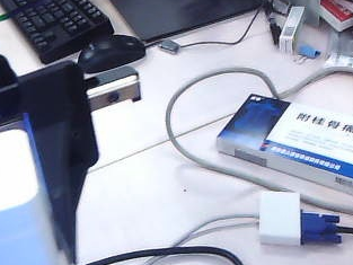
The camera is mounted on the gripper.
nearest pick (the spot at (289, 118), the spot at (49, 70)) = spot at (49, 70)
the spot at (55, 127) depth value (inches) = 8.4
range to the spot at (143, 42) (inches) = 33.7
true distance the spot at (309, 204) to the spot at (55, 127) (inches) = 16.4
